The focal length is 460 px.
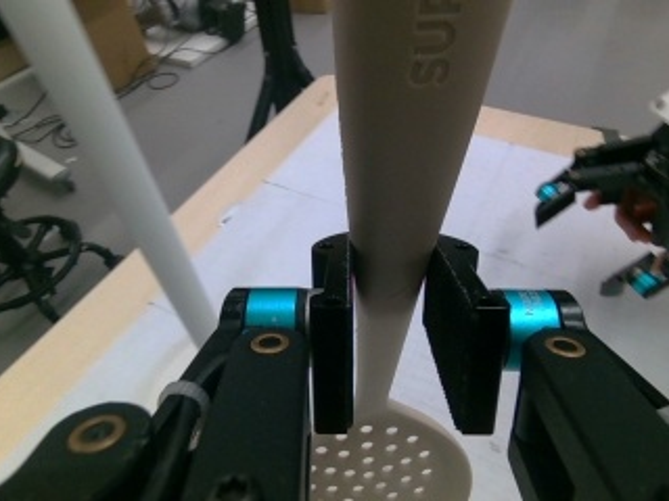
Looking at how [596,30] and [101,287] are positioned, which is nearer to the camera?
[101,287]

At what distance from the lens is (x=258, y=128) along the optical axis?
1.500m

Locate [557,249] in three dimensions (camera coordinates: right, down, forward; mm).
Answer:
(231, -1, 463)

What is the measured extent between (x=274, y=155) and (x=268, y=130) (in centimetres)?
6.8

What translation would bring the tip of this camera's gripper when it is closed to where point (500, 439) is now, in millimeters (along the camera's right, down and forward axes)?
(115, 138, 231)

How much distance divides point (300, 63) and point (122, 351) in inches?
49.06

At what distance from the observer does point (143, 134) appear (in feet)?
5.841

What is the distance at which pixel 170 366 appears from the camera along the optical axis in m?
0.394

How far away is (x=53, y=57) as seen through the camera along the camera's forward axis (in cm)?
15.0

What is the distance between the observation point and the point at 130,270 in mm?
510

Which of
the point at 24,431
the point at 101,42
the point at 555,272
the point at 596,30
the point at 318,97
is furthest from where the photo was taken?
the point at 596,30

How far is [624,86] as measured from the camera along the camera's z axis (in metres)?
1.764

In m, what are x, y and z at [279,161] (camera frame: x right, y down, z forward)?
(-0.072, -0.116, 0.598)

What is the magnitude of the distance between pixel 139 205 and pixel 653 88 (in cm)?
213.2

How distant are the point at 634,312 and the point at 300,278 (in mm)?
318

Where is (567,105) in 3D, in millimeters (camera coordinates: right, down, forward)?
(893, -557, 1706)

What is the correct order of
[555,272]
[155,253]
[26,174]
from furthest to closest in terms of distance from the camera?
1. [26,174]
2. [555,272]
3. [155,253]

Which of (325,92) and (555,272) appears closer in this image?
(555,272)

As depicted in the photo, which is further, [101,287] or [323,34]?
[323,34]

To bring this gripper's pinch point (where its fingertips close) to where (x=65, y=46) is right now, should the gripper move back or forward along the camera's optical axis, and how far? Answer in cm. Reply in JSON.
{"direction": "forward", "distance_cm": 3.7}

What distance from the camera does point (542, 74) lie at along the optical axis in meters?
1.861

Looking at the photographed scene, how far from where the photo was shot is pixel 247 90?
1942mm

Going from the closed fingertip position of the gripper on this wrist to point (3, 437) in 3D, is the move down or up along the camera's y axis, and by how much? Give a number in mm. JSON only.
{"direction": "down", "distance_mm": 147}

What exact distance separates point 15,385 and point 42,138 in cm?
173.4

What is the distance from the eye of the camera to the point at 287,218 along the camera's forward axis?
524 millimetres

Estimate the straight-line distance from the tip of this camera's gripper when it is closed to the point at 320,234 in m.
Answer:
0.390

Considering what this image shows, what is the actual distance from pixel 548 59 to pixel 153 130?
169.0cm
